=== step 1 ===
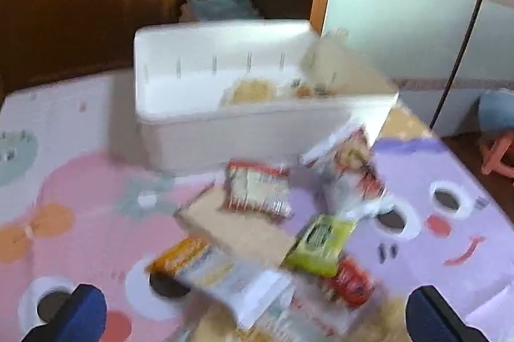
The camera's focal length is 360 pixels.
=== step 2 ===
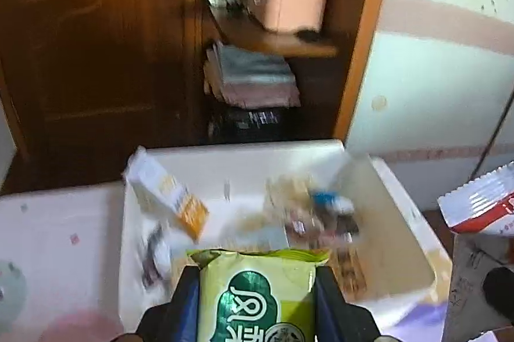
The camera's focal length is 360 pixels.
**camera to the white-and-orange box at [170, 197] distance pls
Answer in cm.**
43.2 centimetres, roughly.

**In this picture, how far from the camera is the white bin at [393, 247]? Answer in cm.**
Somewhere near 40.2 centimetres.

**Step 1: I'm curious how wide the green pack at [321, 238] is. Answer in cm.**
Looks like 4.4 centimetres.

